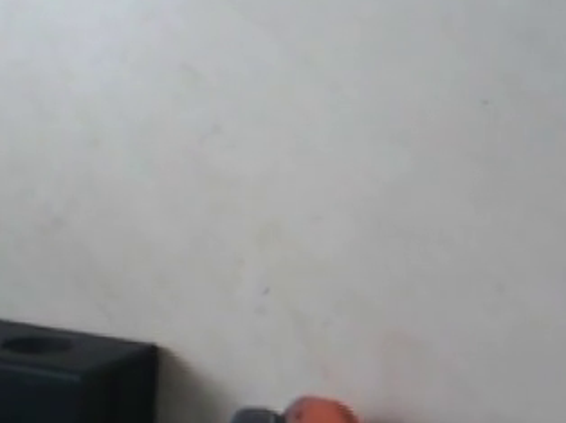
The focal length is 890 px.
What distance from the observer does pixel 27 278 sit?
5.98 inches

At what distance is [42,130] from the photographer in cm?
15.1

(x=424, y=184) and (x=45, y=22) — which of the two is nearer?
(x=424, y=184)

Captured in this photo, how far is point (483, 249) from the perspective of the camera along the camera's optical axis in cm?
12.6

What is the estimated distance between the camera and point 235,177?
0.139 metres

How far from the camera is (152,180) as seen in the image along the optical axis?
0.472ft

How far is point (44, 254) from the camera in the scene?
15.1 centimetres

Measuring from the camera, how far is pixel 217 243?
5.52 inches

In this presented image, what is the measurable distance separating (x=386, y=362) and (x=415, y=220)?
0.022 metres

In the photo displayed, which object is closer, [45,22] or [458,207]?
[458,207]

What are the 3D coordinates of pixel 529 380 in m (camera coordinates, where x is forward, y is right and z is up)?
(0.124, 0.035, -0.024)

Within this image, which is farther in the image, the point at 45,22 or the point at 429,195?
the point at 45,22

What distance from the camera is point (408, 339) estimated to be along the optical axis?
130mm

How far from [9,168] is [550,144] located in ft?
0.291

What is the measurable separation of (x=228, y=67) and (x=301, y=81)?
1.2 cm

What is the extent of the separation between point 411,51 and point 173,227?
0.046 meters

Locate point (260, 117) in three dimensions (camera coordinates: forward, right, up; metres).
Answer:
(0.137, -0.003, 0.014)

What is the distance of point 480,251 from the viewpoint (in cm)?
12.6

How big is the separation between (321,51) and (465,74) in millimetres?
22

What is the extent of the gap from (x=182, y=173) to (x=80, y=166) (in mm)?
19

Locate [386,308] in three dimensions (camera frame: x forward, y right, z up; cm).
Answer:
(13.1, 1.5, -1.4)
